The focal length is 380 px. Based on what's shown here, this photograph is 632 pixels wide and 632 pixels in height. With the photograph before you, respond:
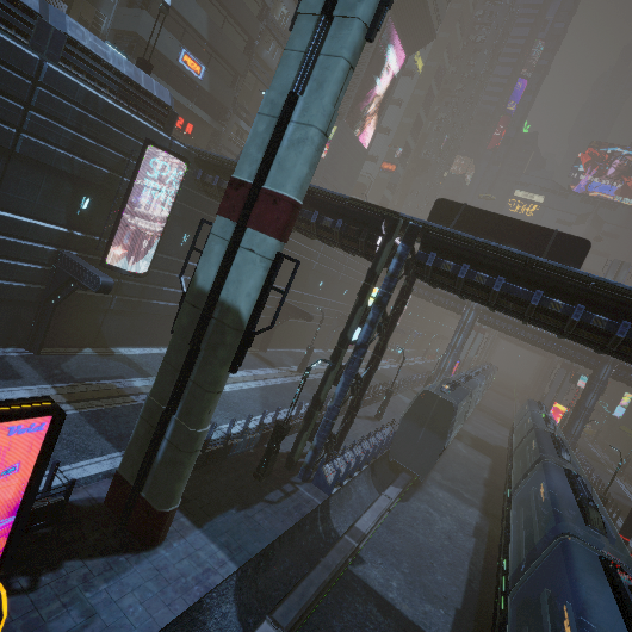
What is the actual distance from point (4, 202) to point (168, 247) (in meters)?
7.95

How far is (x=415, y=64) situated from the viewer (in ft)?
243

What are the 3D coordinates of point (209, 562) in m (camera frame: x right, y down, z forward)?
(-3.01, 7.00, 11.16)

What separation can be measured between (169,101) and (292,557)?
21.4m

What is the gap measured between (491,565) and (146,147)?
26198 millimetres

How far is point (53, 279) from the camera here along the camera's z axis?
58.4 feet

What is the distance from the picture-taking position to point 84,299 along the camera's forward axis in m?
19.8

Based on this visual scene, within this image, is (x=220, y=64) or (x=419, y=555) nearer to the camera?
(x=419, y=555)

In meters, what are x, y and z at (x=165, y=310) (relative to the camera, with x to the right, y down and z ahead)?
(-9.30, -0.35, 24.15)

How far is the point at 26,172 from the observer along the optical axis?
15.9 metres

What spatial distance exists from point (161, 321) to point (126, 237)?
6066 mm

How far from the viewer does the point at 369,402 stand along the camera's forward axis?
1228 inches

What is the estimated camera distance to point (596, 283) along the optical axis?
1249 cm

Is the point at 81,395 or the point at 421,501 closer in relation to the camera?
the point at 81,395

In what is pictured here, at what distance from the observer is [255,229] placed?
32.0ft

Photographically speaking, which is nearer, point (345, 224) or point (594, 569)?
point (594, 569)

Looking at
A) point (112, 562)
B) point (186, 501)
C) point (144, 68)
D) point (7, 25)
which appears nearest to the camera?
point (112, 562)

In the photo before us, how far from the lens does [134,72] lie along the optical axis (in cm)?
1792

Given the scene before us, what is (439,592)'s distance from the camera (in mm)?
15232

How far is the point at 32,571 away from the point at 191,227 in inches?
714

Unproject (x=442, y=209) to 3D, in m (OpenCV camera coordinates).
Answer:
(6.95, -5.82, 20.37)

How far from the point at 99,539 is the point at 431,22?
211ft

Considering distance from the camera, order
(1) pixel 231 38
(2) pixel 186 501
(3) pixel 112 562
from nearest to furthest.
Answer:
(3) pixel 112 562 < (2) pixel 186 501 < (1) pixel 231 38
